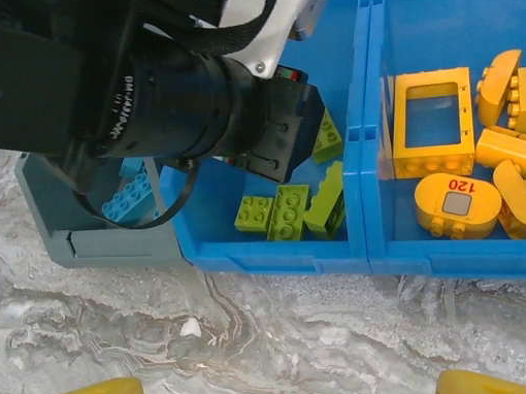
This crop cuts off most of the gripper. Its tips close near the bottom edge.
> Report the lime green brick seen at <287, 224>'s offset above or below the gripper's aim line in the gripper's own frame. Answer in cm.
7 down
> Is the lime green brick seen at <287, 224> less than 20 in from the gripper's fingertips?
yes
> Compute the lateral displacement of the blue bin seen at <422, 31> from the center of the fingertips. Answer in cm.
12 right
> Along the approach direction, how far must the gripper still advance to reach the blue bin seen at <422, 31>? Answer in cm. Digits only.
34
